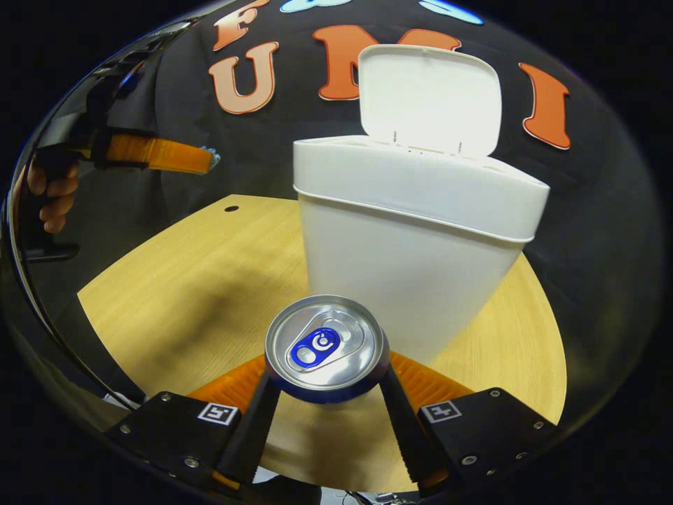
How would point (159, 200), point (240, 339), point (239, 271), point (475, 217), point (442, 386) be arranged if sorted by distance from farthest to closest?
point (159, 200)
point (239, 271)
point (240, 339)
point (475, 217)
point (442, 386)

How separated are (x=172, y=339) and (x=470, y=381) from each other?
0.46m

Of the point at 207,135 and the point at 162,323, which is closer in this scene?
the point at 162,323

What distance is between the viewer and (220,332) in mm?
288

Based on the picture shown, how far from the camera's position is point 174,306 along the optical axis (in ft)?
1.07

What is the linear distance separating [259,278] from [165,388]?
0.905 feet

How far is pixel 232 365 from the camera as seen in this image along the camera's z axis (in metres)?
0.24

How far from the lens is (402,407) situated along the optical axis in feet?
0.25

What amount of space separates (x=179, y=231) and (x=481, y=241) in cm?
71.7

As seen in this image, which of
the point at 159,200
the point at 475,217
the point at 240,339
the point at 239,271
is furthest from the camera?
the point at 159,200

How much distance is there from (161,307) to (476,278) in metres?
0.48

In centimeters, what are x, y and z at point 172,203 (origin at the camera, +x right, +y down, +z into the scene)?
(-59.2, -21.0, 63.7)

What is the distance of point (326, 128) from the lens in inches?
20.54

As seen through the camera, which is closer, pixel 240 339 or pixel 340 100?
pixel 240 339

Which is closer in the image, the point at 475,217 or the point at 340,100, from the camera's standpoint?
the point at 475,217

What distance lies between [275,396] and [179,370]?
0.24 meters

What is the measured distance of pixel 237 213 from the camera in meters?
0.64

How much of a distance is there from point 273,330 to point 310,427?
7.50 inches

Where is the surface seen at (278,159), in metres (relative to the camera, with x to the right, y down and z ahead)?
(-0.182, -0.341, 0.648)

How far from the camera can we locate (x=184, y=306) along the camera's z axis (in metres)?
0.33

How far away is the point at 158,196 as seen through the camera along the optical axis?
0.55m

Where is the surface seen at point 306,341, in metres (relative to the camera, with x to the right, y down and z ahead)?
(-0.015, 0.052, 0.105)

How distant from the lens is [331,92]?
432 millimetres
